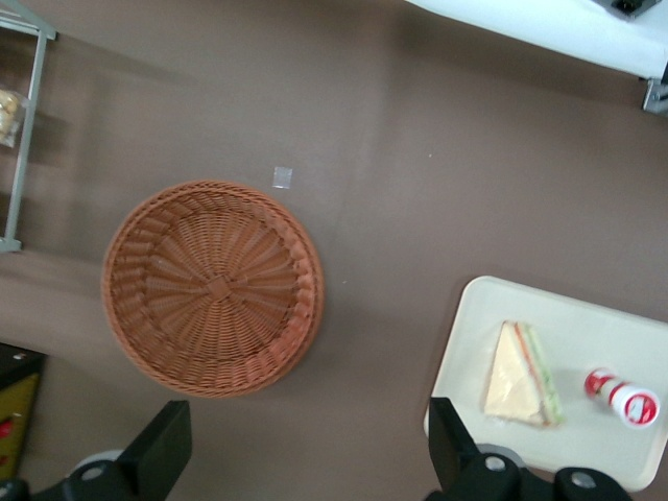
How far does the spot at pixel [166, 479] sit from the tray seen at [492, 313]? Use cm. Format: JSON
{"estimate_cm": 56.3}
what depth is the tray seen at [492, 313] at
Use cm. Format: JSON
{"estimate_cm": 60.9}
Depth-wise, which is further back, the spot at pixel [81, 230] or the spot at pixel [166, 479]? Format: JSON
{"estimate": "spot at pixel [81, 230]"}
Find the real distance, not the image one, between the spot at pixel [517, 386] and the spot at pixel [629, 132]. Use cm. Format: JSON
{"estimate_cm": 41.7}
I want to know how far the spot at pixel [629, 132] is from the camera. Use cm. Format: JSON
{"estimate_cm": 59.8}
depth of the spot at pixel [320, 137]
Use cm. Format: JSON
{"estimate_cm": 58.6}
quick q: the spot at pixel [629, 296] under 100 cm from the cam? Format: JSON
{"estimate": true}
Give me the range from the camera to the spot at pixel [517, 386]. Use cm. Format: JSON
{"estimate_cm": 61.7}
